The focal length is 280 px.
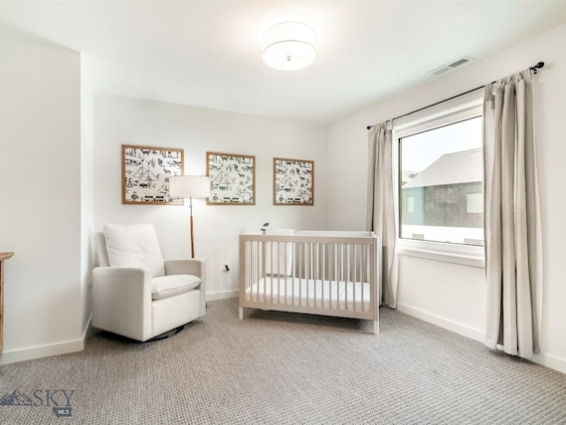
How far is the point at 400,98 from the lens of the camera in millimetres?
3191

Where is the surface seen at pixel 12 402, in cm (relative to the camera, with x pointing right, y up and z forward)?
(-155, -109, 157)

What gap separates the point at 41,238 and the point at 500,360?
11.5ft

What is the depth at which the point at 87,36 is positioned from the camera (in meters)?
1.98

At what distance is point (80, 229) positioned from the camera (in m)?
2.16

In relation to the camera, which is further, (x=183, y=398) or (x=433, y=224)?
(x=433, y=224)

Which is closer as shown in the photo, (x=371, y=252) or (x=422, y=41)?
(x=422, y=41)

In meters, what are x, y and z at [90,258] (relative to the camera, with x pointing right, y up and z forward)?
(-1.84, -0.44, 2.63)

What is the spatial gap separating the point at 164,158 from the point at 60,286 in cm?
167

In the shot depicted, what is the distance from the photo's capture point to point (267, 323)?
109 inches

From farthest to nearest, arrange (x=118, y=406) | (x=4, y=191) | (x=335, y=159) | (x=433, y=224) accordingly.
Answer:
(x=335, y=159) > (x=433, y=224) > (x=4, y=191) > (x=118, y=406)

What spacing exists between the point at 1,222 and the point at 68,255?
0.47m

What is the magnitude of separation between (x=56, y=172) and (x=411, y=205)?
3.34m

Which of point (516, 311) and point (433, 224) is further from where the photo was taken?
point (433, 224)

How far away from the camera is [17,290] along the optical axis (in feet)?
6.55

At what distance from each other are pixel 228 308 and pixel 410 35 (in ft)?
10.0

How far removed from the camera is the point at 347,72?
2.61 m

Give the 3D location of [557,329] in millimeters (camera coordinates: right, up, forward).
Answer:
(1886, -809, 2027)

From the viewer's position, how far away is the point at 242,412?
60.3 inches

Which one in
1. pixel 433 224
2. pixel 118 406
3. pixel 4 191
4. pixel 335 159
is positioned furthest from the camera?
pixel 335 159

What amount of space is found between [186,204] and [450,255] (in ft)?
9.34

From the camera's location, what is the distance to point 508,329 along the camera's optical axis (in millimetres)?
2139

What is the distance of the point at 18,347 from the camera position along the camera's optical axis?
1993mm
